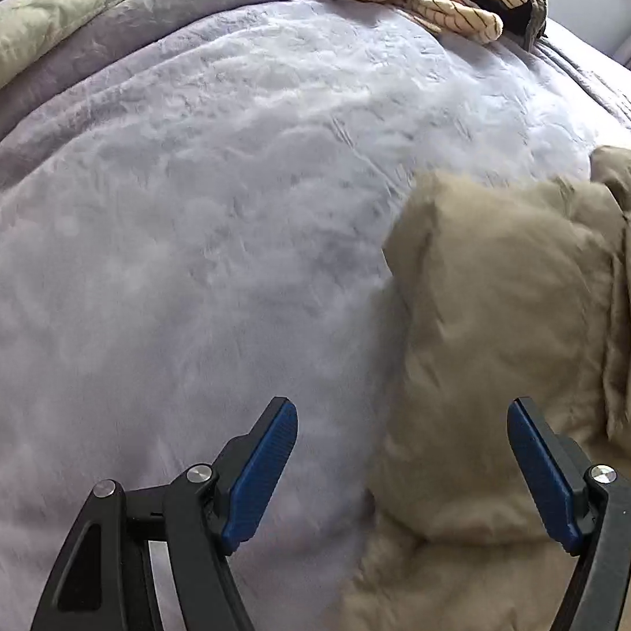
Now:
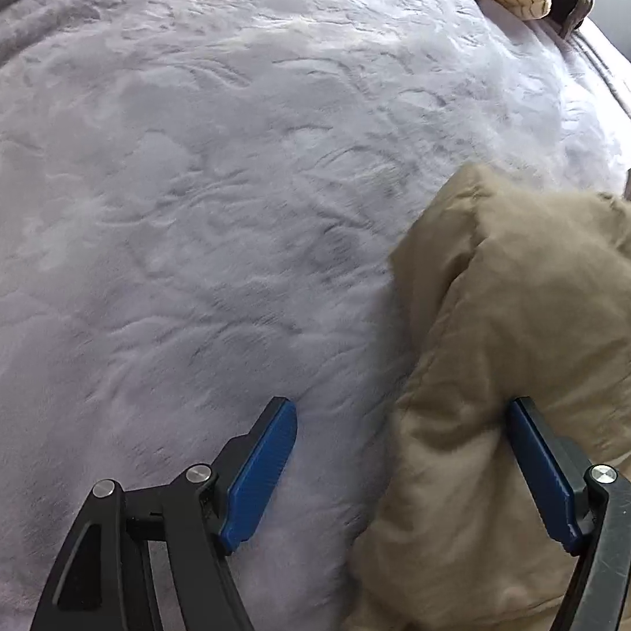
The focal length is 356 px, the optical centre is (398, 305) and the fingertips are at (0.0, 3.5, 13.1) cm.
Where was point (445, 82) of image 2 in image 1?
[411, 120]
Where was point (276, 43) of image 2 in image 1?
[273, 116]
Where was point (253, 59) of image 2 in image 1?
[258, 132]
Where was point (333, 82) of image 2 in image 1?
[322, 140]
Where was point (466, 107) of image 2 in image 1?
[431, 137]
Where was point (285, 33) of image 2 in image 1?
[279, 106]
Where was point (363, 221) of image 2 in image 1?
[357, 235]
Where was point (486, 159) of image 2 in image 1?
[452, 174]
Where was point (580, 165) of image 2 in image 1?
[546, 162]
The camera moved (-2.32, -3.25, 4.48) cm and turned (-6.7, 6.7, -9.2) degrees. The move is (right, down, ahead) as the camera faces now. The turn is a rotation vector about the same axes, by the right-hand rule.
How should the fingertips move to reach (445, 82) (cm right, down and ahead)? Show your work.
In image 1: (411, 120)
Lens distortion: noticeable, but triangulation still works here
With the camera's turn undone = (411, 120) rotated by (6.7, -6.7, 9.2) degrees = (404, 66)
Disparity in x = 404 - 445 = -41 px
Pixels from centre = 404 - 398 = 6 px
Depth = (focal length * move right - pixels from centre * move ahead) / disparity = (356 * (-2.32) - 6 * 4.48) / (-41) = (-825.92 - 26.88) / (-41) = -852.8 / (-41) = 20.8 cm
Right of the camera: about 3.2 cm
Down from the camera: about -15.4 cm
From the fingertips = (right, down, depth) - fingertips = (3.2, -15.4, 20.8) - (0.0, 3.5, 13.1) = (3.2, -18.9, 7.7) cm
Between the fingers? no
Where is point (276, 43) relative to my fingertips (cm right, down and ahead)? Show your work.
In image 1: (273, 116)
Lens distortion: too large to triangulate
Depth: about 15.1 cm
Right of the camera: about -6.8 cm
Down from the camera: about -14.8 cm
From the fingertips = (right, down, depth) - fingertips = (-6.8, -14.8, 15.1) - (0.0, 3.5, 13.1) = (-6.8, -18.3, 2.0) cm
Between the fingers? no
